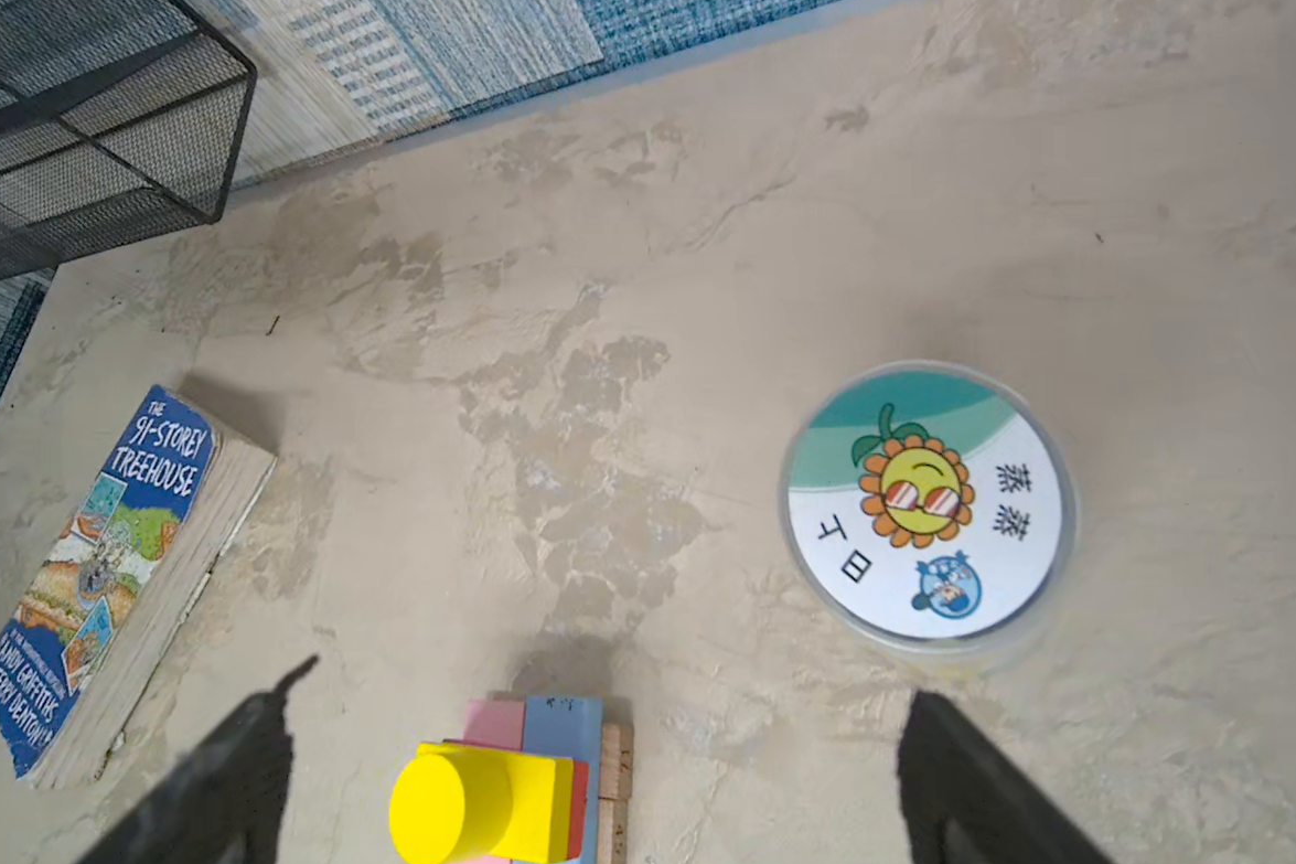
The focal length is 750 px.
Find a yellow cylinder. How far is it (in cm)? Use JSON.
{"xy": [448, 811], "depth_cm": 24.0}
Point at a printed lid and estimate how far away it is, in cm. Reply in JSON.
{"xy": [927, 484], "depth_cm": 22.3}
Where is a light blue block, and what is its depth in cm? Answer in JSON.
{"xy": [558, 720], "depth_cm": 29.9}
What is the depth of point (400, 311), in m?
0.485
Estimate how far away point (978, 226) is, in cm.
34.2
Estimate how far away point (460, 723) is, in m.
0.347
